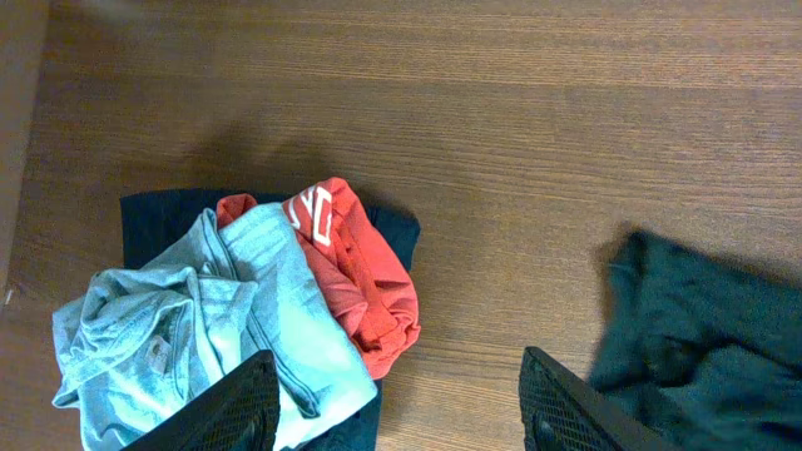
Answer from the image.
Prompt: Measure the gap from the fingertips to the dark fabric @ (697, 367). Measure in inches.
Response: approximately 13.5 in

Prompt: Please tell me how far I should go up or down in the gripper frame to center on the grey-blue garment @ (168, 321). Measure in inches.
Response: down: 4.2 in

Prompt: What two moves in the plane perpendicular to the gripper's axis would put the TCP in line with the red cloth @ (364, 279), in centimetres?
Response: left: 3.0 cm, then down: 11.1 cm

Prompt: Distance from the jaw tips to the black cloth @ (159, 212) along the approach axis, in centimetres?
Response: approximately 27.4 cm

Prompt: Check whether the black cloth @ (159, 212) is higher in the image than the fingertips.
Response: yes

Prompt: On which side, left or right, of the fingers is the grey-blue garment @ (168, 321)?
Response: left

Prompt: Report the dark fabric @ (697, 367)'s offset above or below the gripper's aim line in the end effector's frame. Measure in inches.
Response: down: 6.9 in

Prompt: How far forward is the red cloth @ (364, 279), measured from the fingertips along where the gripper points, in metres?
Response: approximately 0.205 m

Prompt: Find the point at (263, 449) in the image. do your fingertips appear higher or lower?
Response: higher

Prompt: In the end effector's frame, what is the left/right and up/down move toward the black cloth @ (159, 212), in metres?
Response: left: 0.227 m, then down: 0.083 m

